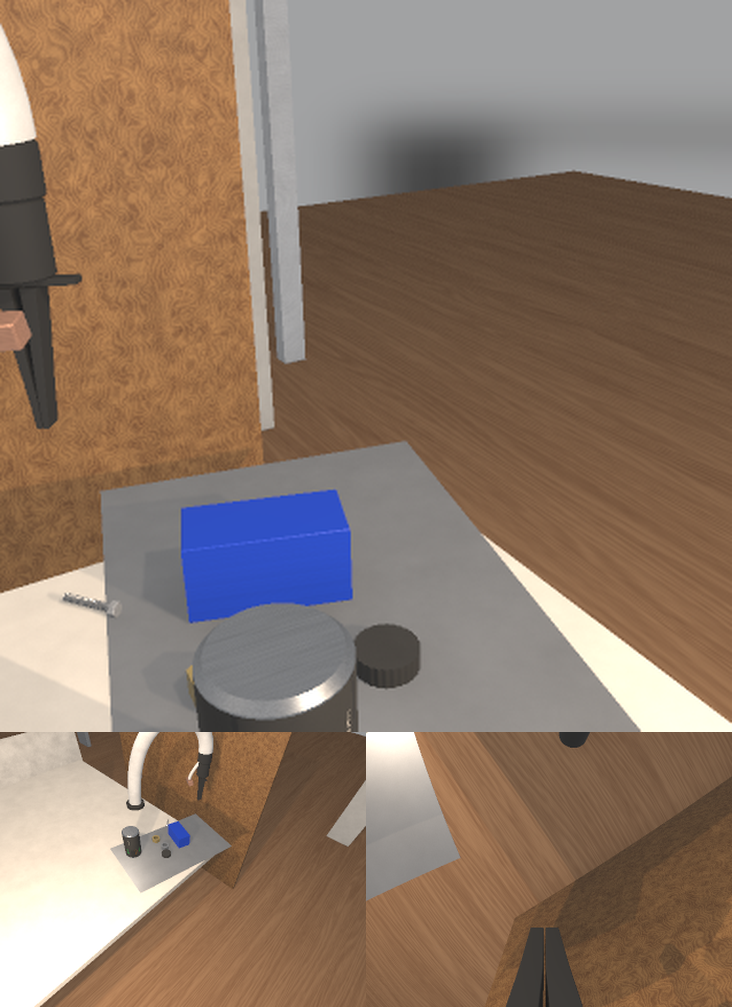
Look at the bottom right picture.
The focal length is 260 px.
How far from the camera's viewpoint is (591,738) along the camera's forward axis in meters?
0.74

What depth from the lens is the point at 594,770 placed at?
2.500 feet

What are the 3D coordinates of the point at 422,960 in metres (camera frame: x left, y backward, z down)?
(0.523, -0.919, 0.376)

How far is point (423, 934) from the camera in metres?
0.89

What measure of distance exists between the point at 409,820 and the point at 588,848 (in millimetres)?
716

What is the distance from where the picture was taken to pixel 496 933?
2.900 feet

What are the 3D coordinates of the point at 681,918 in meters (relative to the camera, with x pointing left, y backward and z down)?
(-0.195, -0.337, 0.071)

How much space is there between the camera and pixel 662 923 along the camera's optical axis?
0.36m

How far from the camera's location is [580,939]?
1.542 feet

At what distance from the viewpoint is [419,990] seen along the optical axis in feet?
3.13

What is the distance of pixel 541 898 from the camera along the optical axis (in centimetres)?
85.4

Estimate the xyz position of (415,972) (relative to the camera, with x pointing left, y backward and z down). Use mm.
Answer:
(571, -933, 441)

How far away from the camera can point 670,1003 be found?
0.22 metres
